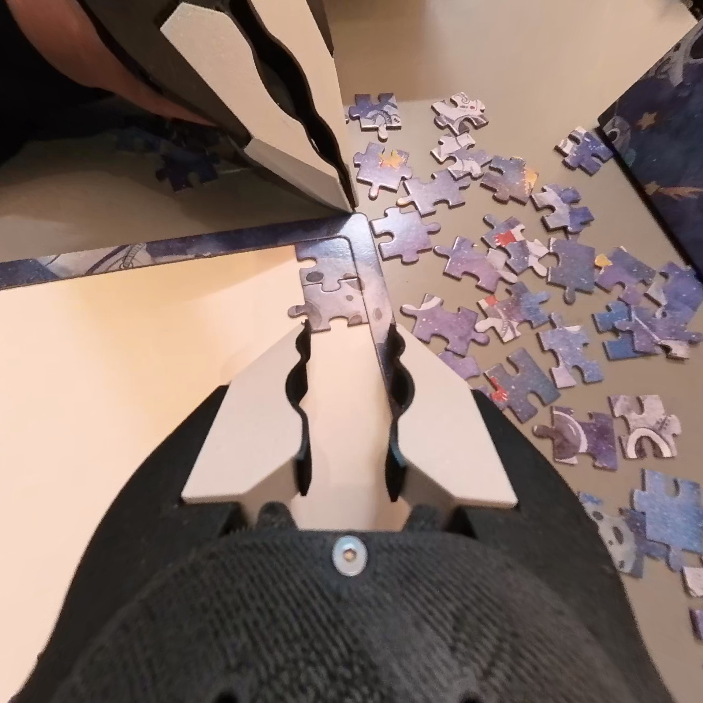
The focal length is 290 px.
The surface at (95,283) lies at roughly 0.16 meters from the camera.
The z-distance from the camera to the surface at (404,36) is 0.22 meters.
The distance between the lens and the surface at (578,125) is 0.21 meters.
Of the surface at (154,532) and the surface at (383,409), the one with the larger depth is the surface at (383,409).
